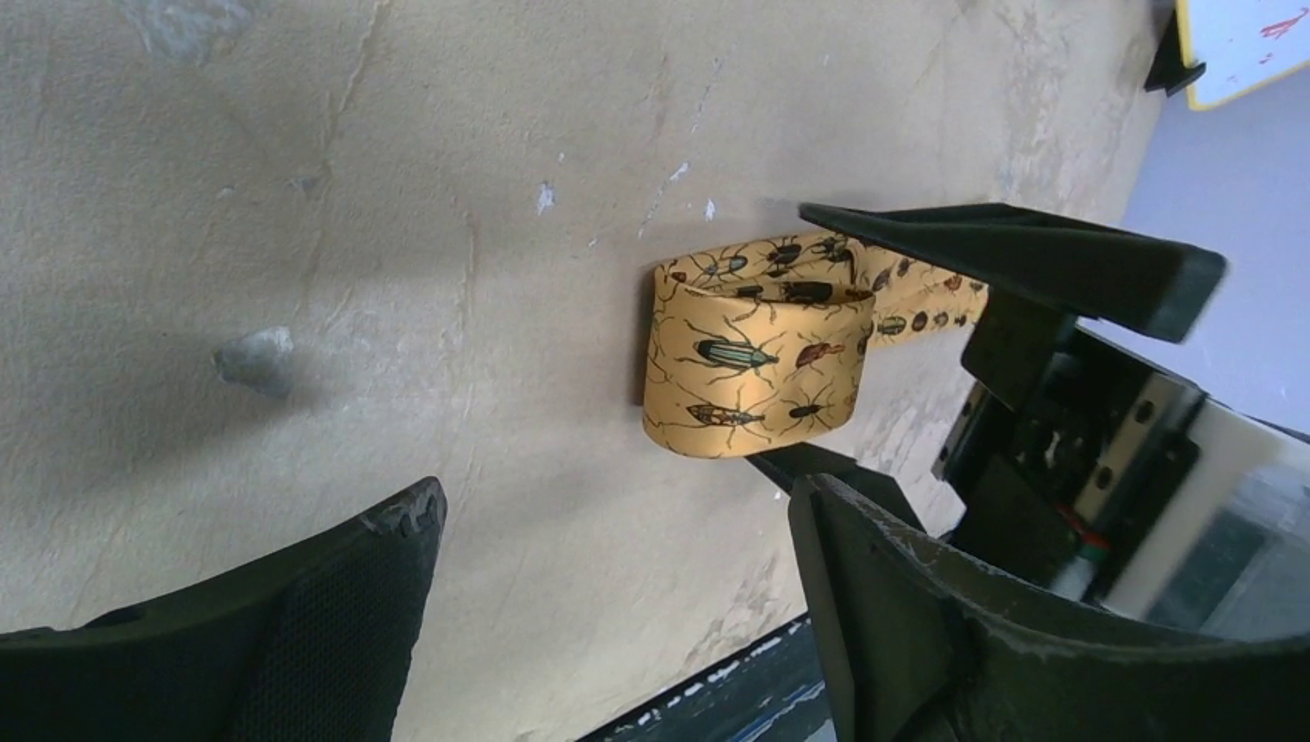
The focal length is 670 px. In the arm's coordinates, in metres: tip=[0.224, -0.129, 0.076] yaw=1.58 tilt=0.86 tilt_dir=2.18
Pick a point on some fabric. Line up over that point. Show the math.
Fabric: at (776, 308)
Going straight down, the gripper lands at: (473, 397)
Gap right in the picture: about 0.079 m
Gap up in the picture: about 0.021 m
Picture right, in the arm's axes = (cos(yaw), sin(yaw)) = (cos(1.58), sin(1.58)) = (-0.009, 1.000)
Picture up, in the arm's axes = (-sin(yaw), cos(yaw)) = (-1.000, -0.009)
Move = gap right * picture right + gap up * picture up = 0.079 * (-0.009, 1.000) + 0.021 * (-1.000, -0.009) = (-0.022, 0.079) m
New position = tip + move = (0.224, -0.129) + (-0.022, 0.079) = (0.202, -0.050) m
Distance to move = sqrt((-0.022)^2 + 0.079^2) = 0.082 m
Lined up before moving (within 0.02 m)? 0.082 >= 0.02, so no
